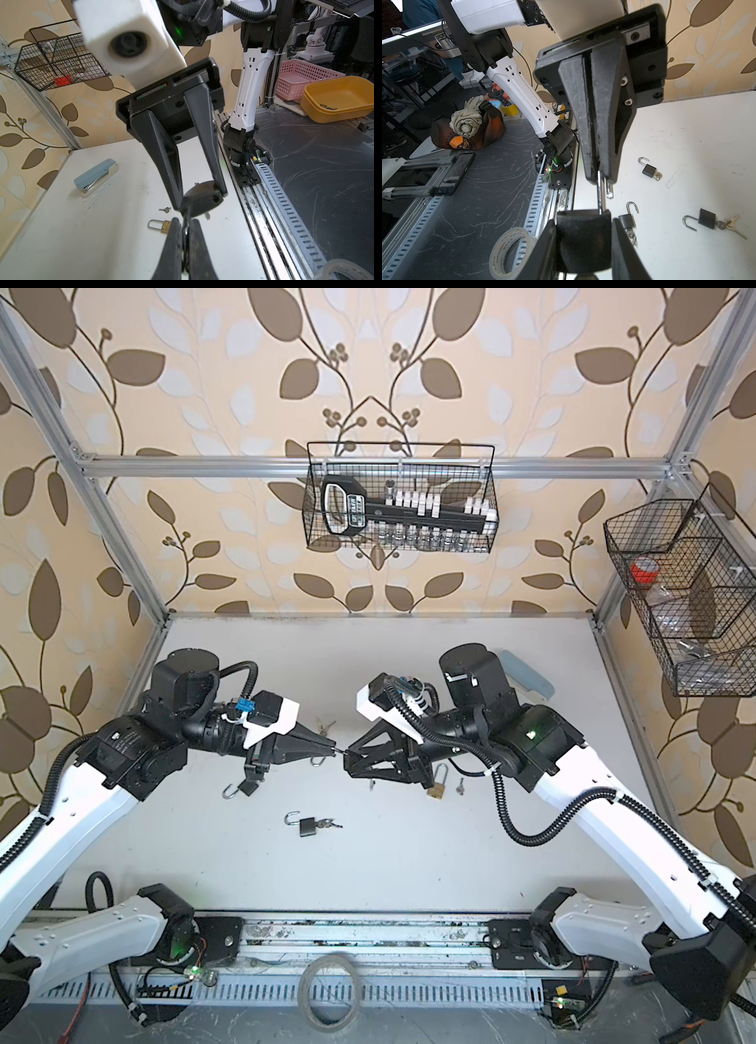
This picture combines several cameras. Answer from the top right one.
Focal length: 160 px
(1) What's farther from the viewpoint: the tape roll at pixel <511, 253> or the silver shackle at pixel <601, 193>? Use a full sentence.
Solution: Comparing how far the tape roll at pixel <511, 253> and the silver shackle at pixel <601, 193> are from the camera, the farther is the tape roll.
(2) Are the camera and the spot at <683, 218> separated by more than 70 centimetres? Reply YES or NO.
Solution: NO.
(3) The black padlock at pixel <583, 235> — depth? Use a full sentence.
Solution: The black padlock at pixel <583, 235> appears at a camera distance of 8.3 centimetres.
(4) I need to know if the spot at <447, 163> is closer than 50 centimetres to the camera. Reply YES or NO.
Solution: NO.
